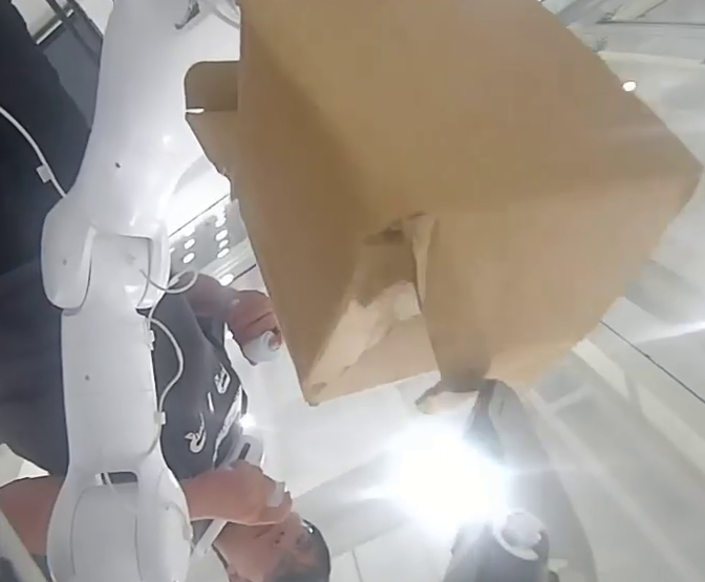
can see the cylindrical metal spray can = NO
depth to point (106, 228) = 38.8 cm
